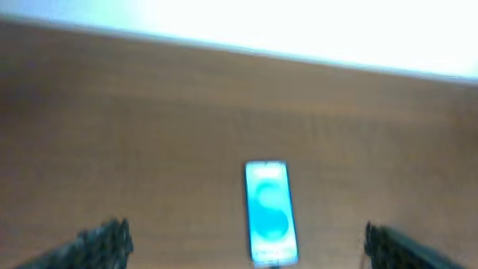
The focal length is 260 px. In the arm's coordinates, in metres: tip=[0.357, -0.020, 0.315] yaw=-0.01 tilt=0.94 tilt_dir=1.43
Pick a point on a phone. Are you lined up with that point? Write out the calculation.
Phone: pixel (273, 243)
Spot straight below the gripper: (215, 266)
Gap right in the picture ≈ 0.088 m
Gap up in the picture ≈ 0.032 m
Picture right, in the arm's axes = (cos(yaw), sin(yaw)) = (cos(-0.01), sin(-0.01)) = (1.000, -0.010)
Picture up, in the arm's axes = (-sin(yaw), cos(yaw)) = (0.010, 1.000)
Move = gap right × picture right + gap up × picture up = 0.088 × (1.000, -0.010) + 0.032 × (0.010, 1.000) = (0.088, 0.031) m
Target = tip + move = (0.357, -0.020) + (0.088, 0.031) = (0.445, 0.011) m
Length of the move = √(0.088² + 0.031²) = 0.093 m
Lined up (within 0.02 m)? 0.093 ≥ 0.02, so no
